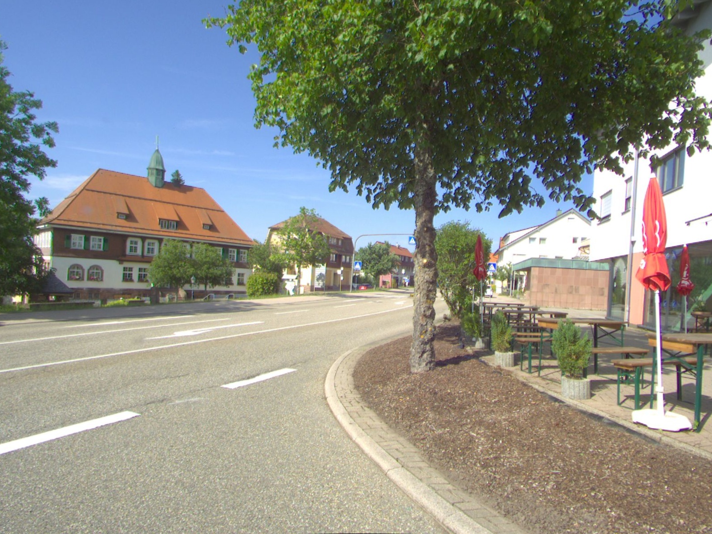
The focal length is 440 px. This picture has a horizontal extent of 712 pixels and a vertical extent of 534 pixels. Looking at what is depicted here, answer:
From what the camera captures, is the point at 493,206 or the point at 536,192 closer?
the point at 536,192

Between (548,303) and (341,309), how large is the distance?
17.4m

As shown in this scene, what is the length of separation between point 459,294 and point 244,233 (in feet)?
196

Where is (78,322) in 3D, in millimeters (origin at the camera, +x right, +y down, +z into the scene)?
(-8481, 1630, 13403)

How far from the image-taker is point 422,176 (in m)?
6.60

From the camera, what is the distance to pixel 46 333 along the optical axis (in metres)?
10.8

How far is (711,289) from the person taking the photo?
154 ft

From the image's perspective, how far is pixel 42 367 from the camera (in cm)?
717

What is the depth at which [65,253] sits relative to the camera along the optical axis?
53431 millimetres

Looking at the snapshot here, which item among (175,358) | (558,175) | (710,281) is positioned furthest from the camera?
(710,281)

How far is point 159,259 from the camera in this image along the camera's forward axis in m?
52.4

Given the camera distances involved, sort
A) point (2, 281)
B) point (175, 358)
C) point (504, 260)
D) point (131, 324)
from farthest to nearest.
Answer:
1. point (504, 260)
2. point (2, 281)
3. point (131, 324)
4. point (175, 358)

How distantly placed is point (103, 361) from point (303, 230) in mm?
26017

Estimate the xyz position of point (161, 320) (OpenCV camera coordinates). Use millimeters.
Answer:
(-6456, 1708, 14541)

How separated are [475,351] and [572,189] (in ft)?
10.6

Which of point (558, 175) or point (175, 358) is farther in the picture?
point (175, 358)

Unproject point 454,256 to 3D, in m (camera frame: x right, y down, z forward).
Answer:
(4.04, -0.42, 17.86)

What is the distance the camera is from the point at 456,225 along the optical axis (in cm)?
1637

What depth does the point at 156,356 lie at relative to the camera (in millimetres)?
8410

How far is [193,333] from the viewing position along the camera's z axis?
12.0 meters

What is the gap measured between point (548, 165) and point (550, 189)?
0.80 meters

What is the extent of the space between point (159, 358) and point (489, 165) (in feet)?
21.8

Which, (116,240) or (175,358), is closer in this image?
(175,358)
